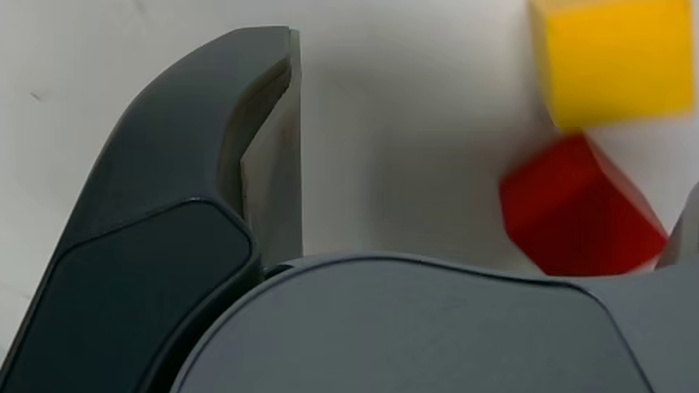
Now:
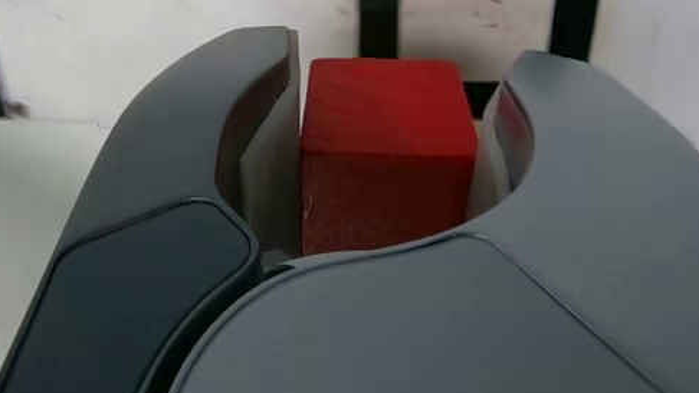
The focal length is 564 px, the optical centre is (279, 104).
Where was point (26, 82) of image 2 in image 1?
out of view
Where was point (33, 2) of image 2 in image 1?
out of view
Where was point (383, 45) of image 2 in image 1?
out of view
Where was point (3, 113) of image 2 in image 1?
out of view
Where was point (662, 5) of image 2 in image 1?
out of view
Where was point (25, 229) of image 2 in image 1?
out of view
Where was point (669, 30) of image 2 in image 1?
out of view
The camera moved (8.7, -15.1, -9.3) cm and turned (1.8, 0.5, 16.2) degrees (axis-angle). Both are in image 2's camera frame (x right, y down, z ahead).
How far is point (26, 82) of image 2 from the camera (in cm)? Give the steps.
Same point in image 1: out of view, so can't triangulate
Depth by eye ≈ 27.2 cm
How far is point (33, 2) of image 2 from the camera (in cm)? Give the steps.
Same point in image 1: out of view, so can't triangulate
Depth by eye ≈ 25.5 cm
